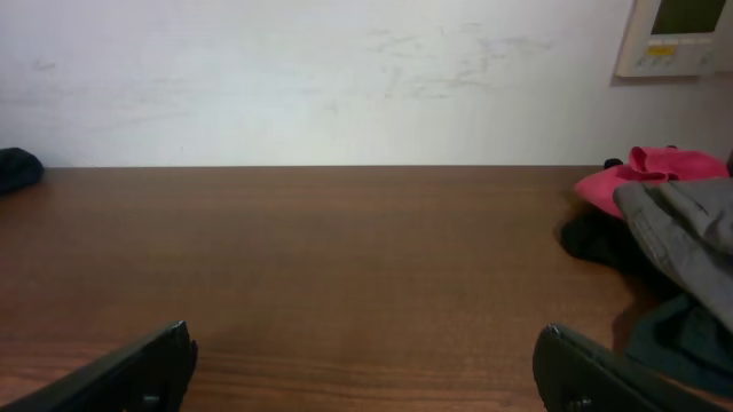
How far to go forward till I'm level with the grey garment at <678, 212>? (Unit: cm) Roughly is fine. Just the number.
24
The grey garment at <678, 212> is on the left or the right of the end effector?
right
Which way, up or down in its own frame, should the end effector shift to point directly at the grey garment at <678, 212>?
down
